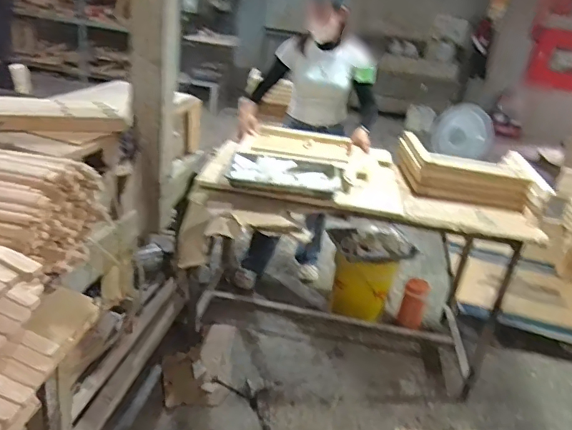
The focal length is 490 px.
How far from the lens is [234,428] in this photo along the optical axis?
5.659ft

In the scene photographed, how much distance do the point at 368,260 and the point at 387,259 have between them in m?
0.10

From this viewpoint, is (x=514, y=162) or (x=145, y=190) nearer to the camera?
(x=145, y=190)

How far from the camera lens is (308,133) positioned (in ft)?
7.33

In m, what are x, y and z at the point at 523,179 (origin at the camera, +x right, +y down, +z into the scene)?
(0.874, -0.132, 1.797)

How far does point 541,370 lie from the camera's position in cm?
227.0

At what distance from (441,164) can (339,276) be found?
2.388ft

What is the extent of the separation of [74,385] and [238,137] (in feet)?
3.60

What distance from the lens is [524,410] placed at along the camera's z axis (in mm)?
2092

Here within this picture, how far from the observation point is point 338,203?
63.18 inches

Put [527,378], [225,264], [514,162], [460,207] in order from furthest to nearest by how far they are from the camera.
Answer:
[225,264] > [527,378] > [514,162] > [460,207]

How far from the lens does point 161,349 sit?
6.690 ft

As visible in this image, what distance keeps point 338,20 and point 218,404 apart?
1618mm

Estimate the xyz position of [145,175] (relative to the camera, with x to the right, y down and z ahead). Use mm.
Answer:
(-405, -115, 1412)

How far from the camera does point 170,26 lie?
4.166ft

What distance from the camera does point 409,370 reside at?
2115 mm

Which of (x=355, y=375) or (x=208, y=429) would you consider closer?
(x=208, y=429)

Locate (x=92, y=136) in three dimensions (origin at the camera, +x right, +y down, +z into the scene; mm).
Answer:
(-520, -210, 1311)

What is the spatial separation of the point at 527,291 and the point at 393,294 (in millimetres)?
780

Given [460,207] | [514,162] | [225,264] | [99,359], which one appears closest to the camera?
[99,359]

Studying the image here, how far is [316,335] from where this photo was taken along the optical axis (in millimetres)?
2262

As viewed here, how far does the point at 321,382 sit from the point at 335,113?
1.18m

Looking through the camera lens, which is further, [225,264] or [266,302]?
[225,264]
